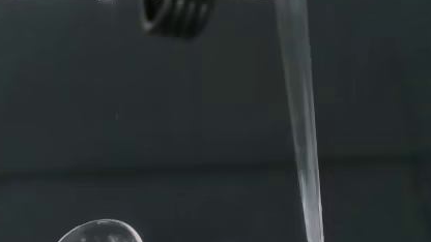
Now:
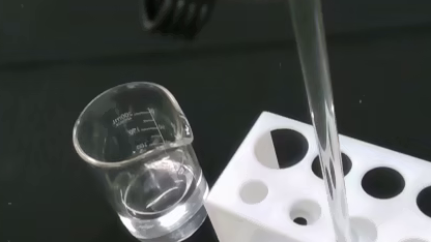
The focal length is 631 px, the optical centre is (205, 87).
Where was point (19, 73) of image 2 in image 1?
out of view
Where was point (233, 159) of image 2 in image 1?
out of view
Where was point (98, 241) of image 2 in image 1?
out of view
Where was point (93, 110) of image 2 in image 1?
out of view
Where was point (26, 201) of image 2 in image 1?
out of view
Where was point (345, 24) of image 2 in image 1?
[293, 151]
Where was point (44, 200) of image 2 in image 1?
out of view
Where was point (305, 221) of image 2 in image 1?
out of view
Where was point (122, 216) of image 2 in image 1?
out of view
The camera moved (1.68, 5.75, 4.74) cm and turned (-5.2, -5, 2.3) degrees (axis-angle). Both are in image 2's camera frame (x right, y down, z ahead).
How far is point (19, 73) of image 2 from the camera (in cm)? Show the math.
Same point in image 1: out of view, so can't triangulate
Depth ≈ 59.6 cm
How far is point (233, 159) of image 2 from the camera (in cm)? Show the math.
Same point in image 1: out of view, so can't triangulate
Depth ≈ 36.0 cm
